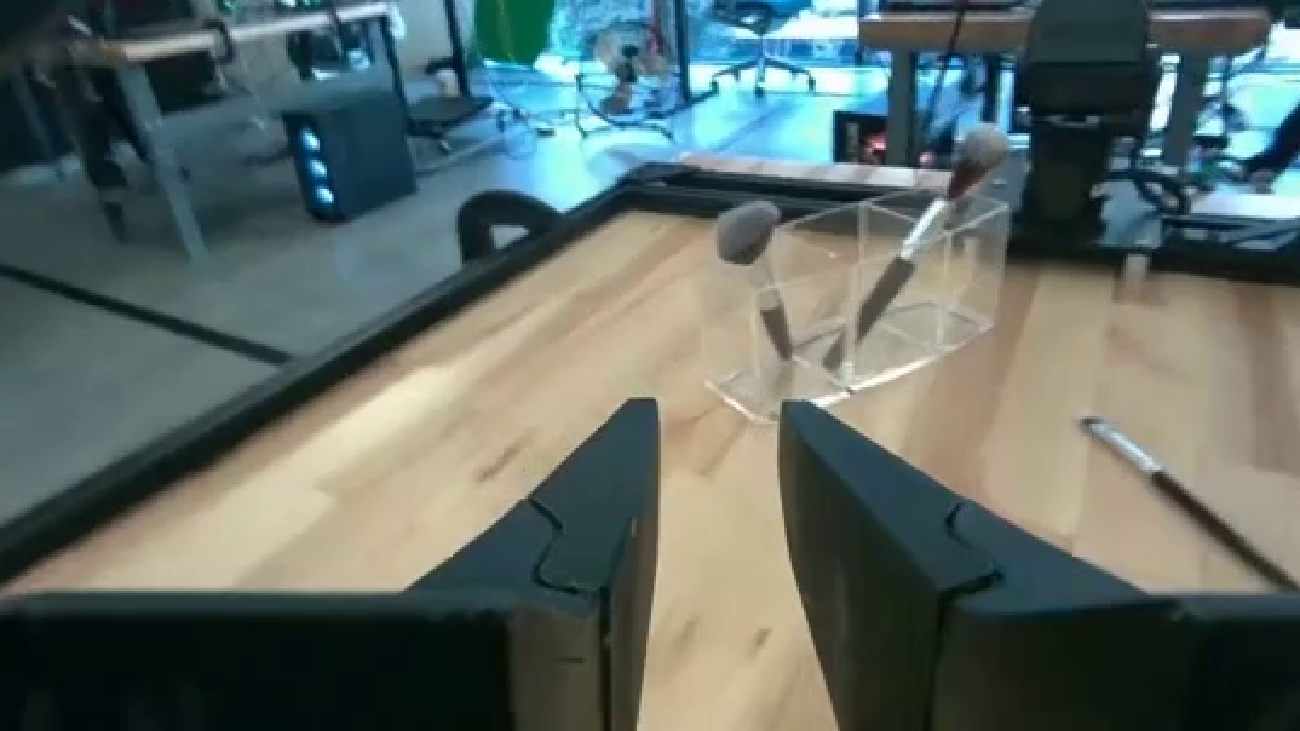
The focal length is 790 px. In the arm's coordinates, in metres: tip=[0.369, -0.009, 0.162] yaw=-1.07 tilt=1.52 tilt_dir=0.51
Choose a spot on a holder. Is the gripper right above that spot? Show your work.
Holder: pixel (877, 296)
Where the gripper would land: below the image
Offset right in the image ≈ 0.105 m
Offset up in the image ≈ 0.313 m
Image right, in the arm's axes = (cos(yaw), sin(yaw)) = (cos(-1.07), sin(-1.07)) = (0.480, -0.877)
Image up, in the arm's axes = (-sin(yaw), cos(yaw)) = (0.877, 0.480)
Move = offset right × image right + offset up × image up = 0.105 × (0.480, -0.877) + 0.313 × (0.877, 0.480) = (0.325, 0.058) m
Target = tip + move = (0.369, -0.009) + (0.325, 0.058) = (0.694, 0.049) m
Length of the move = √(0.325² + 0.058²) = 0.330 m
Lined up (within 0.02 m)? 0.330 ≥ 0.02, so no
